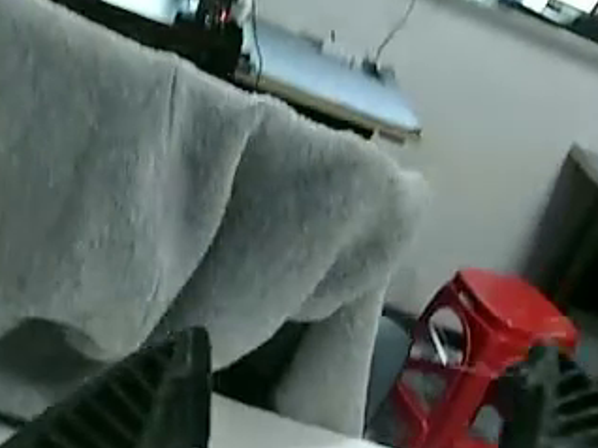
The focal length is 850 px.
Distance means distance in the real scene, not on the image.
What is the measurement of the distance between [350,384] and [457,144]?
4.962 ft

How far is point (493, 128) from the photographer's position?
2042 mm

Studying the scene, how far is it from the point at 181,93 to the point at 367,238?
13.4 cm

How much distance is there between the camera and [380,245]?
49.4cm

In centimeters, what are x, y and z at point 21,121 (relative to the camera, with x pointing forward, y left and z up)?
(48.3, 15.9, 5.9)

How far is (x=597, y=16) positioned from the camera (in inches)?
77.26

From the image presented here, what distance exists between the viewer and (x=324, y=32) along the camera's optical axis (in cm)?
197.5

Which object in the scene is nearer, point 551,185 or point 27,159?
point 27,159

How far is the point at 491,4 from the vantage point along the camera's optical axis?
1922 millimetres

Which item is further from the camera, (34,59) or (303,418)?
(303,418)

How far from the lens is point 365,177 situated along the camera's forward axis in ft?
1.553

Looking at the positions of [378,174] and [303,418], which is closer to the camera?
[378,174]

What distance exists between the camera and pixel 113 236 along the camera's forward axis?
18.32 inches

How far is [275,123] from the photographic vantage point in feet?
1.521

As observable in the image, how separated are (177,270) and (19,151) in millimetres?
117

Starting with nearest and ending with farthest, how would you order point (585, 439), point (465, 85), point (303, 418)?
point (585, 439)
point (303, 418)
point (465, 85)

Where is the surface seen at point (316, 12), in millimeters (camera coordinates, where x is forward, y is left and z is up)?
(1959, -41, 488)

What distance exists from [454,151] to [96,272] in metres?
1.693

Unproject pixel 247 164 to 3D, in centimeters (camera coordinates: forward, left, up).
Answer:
(47.5, 2.9, 3.3)

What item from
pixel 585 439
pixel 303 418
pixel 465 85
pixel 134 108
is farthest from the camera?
pixel 465 85

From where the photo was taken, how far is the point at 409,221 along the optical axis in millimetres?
488

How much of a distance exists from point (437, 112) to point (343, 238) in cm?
160.4

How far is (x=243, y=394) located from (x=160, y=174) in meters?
0.230
